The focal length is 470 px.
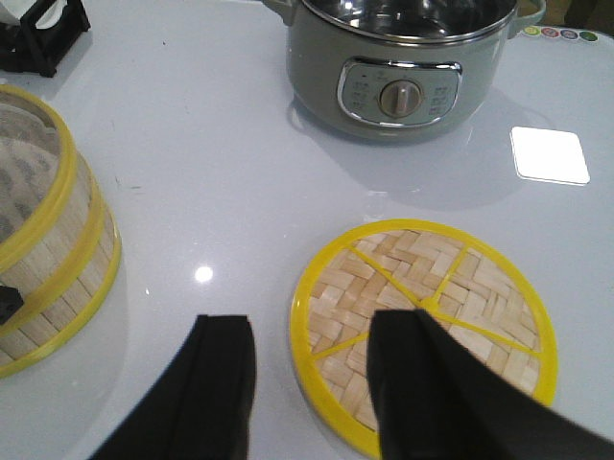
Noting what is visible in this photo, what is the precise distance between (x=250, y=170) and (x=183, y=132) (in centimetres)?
10.0

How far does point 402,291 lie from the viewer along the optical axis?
39.6cm

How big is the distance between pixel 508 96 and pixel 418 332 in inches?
23.45

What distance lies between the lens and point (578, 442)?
6.6 centimetres

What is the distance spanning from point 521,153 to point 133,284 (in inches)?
17.53

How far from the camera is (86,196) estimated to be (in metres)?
0.381

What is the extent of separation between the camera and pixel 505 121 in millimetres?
585

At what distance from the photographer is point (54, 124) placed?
373mm

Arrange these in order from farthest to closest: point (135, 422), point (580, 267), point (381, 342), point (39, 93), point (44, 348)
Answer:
1. point (39, 93)
2. point (580, 267)
3. point (44, 348)
4. point (381, 342)
5. point (135, 422)

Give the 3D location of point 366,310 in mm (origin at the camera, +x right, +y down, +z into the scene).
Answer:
(52, 75, 389)

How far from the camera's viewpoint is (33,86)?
0.595m

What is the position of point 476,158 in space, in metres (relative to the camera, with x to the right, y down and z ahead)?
(0.198, -0.069, 0.544)

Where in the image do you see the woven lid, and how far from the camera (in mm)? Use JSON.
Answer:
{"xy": [468, 297], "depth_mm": 397}

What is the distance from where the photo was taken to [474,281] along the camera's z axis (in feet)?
1.346

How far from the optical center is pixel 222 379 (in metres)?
0.083

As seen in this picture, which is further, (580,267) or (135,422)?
(580,267)

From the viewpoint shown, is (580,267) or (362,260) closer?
(362,260)

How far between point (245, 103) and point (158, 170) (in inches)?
5.70
